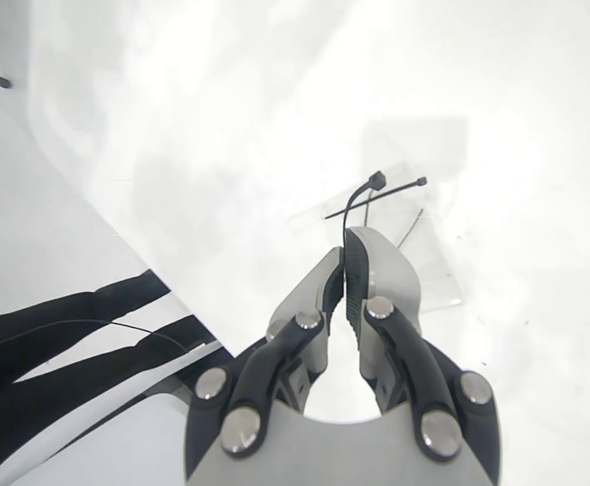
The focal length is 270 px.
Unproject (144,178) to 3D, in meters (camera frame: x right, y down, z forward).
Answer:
(-0.157, -0.070, 0.320)

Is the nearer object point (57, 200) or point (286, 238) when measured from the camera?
point (286, 238)

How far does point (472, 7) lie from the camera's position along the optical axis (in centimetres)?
13.2

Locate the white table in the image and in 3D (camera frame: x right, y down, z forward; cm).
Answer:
[531, 129], at (13.8, -6.7, 13.0)

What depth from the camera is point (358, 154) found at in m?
0.190

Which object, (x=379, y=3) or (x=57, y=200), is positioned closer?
(x=379, y=3)

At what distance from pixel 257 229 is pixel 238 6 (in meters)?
0.172

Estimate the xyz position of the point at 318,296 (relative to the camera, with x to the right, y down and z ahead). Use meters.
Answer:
(0.010, 0.019, 0.096)

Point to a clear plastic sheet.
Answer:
(426, 272)

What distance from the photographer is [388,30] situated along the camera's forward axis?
6.23 inches

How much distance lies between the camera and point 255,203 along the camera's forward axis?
0.833ft

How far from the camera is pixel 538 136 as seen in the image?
5.10 inches

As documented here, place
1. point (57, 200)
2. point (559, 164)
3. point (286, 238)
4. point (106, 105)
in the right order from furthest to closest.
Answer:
point (57, 200), point (106, 105), point (286, 238), point (559, 164)

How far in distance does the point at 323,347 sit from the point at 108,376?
101.6cm

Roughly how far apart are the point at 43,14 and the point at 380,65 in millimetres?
363

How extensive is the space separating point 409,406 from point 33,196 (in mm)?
2587

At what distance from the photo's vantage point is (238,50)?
218mm

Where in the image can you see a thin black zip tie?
(355,197)

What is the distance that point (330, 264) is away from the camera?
0.110m

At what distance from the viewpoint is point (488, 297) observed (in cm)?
16.6
